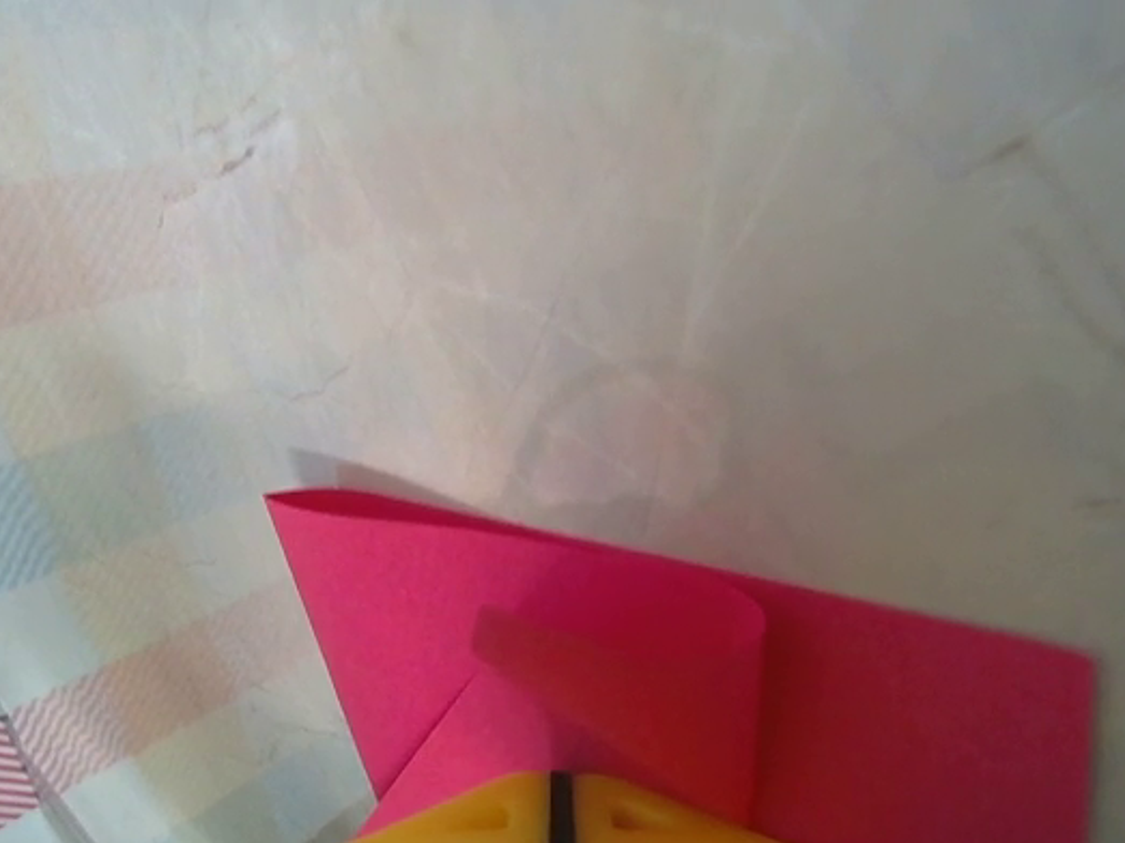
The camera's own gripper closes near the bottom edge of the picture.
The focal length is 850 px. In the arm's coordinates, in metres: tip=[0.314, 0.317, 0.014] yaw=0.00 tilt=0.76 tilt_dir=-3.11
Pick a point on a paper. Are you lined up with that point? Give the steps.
Paper: at (910, 747)
Going straight down, the gripper lands at: (578, 803)
Error right in the picture ≈ 0.032 m
Error up in the picture ≈ 0.031 m
Picture right, in the arm's axes = (cos(yaw), sin(yaw)) = (cos(0.00), sin(0.00)) = (1.000, 0.000)
Picture up, in the arm's axes = (-sin(yaw), cos(yaw)) = (0.000, 1.000)
Move = error right × picture right + error up × picture up = 0.032 × (1.000, 0.000) + 0.031 × (0.000, 1.000) = (0.032, 0.031) m
Target = tip + move = (0.314, 0.317) + (0.032, 0.031) = (0.346, 0.348) m
Distance to move = √(0.032² + 0.031²) = 0.045 m
Lined up (within 0.02 m)? 0.045 ≥ 0.02, so no
